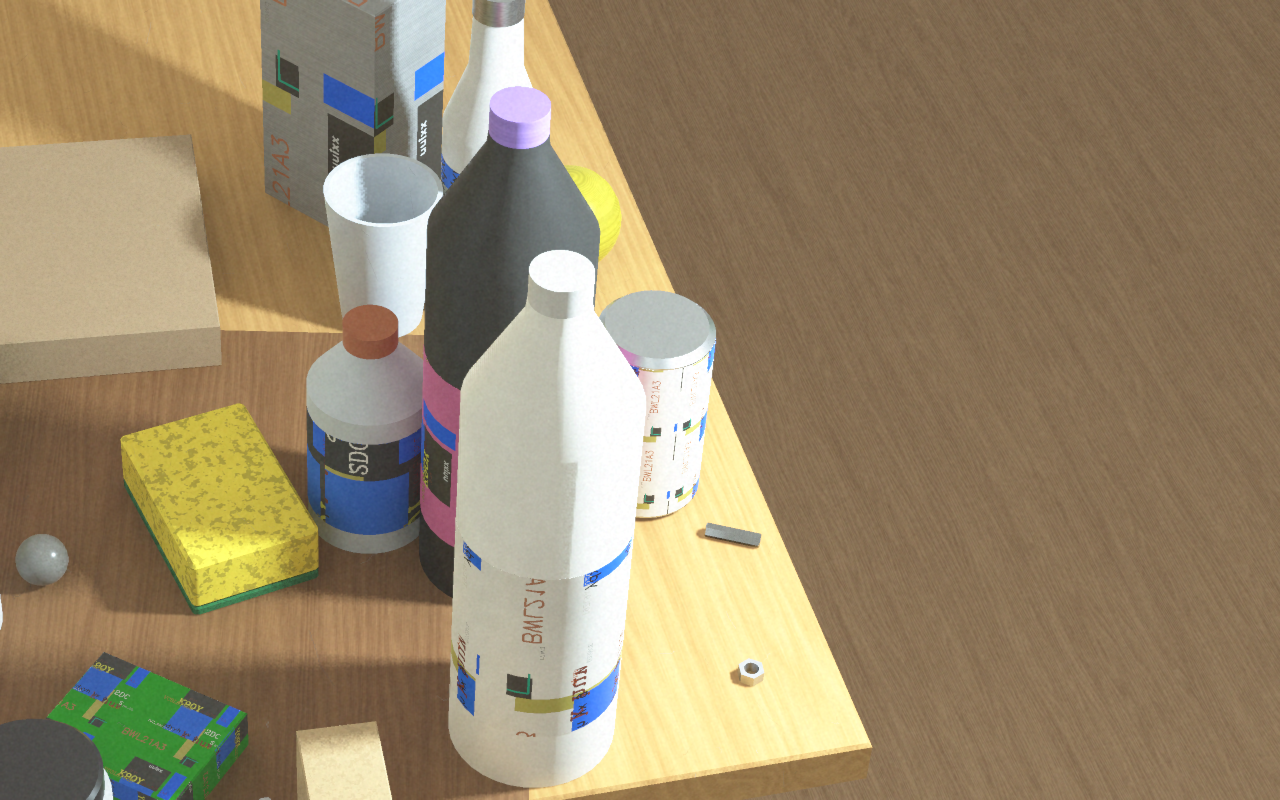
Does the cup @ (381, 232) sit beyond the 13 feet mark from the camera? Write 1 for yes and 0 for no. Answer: 0
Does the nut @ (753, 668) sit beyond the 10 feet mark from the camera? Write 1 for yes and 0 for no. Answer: 0
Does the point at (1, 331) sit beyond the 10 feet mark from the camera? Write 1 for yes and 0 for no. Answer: 0
